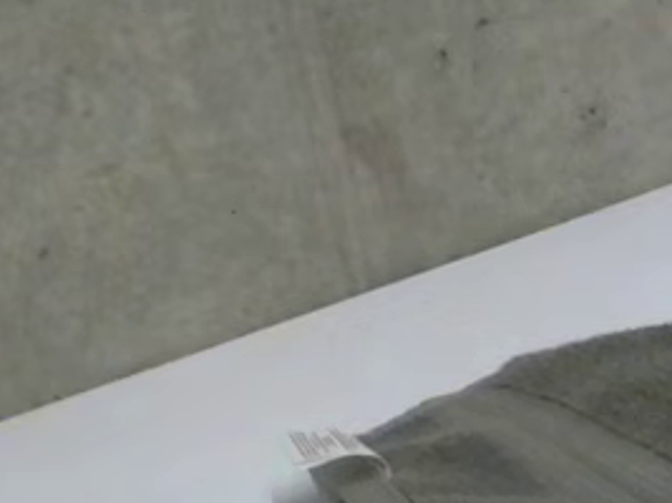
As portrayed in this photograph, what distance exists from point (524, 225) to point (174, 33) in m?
0.306

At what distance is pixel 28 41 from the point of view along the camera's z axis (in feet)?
2.013

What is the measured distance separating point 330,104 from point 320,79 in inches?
0.77

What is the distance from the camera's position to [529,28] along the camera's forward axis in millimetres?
728

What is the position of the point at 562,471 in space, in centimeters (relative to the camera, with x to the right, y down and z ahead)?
(8.5, 8.2, 38.3)

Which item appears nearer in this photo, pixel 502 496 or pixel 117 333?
pixel 502 496

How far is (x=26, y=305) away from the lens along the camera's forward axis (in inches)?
25.79

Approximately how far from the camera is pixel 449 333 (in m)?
0.642

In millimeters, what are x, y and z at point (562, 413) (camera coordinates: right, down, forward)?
(94, 66, 421)

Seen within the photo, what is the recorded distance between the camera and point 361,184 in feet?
2.343

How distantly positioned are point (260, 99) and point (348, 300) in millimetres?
161

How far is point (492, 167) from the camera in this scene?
74.5 centimetres

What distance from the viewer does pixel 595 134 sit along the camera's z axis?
76.9cm

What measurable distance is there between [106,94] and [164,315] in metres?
0.158

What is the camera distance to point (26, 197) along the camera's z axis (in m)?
0.638

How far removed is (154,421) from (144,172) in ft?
0.535

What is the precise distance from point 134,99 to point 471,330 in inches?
10.44

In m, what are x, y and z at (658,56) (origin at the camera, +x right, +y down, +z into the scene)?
(0.254, -0.154, 0.771)

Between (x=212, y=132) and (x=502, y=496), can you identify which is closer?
(x=502, y=496)

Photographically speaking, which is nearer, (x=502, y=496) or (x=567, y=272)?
(x=502, y=496)

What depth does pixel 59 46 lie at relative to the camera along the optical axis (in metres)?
0.621
